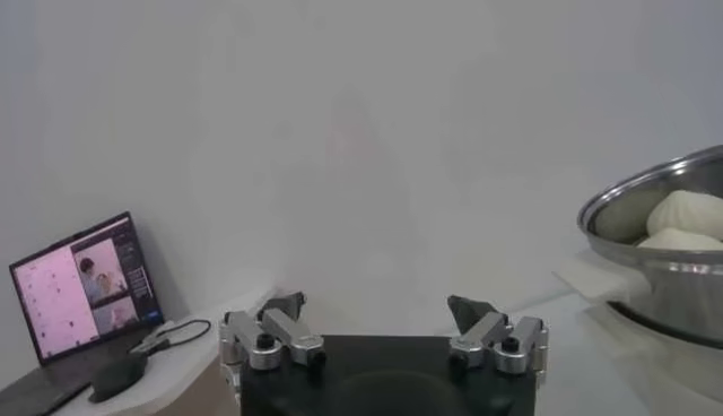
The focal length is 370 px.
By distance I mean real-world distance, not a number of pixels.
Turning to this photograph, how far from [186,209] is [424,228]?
0.501m

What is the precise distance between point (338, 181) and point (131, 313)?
0.542 m

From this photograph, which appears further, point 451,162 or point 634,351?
point 451,162

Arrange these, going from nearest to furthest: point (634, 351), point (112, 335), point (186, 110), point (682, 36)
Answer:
1. point (634, 351)
2. point (682, 36)
3. point (186, 110)
4. point (112, 335)

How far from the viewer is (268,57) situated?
0.710 m

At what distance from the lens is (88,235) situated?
82.2cm

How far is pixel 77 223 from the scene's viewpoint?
85.3cm

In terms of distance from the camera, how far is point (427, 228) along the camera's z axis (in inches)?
27.40

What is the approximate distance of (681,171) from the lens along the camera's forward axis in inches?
16.71

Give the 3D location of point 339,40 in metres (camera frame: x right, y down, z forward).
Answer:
(-0.044, -0.311, 0.679)

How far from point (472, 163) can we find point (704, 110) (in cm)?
35.9

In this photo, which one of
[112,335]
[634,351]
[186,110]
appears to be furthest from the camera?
[112,335]

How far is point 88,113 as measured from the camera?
80.5cm

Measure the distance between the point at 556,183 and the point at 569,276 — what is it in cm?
35.7

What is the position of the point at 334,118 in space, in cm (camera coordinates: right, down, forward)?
(-5.3, -17.2, 70.1)

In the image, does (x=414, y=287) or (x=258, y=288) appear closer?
(x=414, y=287)

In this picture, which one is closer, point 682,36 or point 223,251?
point 682,36

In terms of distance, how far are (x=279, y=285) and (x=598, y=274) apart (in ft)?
1.968

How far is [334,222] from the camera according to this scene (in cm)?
73.0

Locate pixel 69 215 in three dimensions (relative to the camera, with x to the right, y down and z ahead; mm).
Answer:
(-683, 13, 854)

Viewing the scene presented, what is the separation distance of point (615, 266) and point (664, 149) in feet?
1.403

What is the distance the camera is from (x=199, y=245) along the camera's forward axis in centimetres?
79.7

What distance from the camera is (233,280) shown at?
0.792 metres
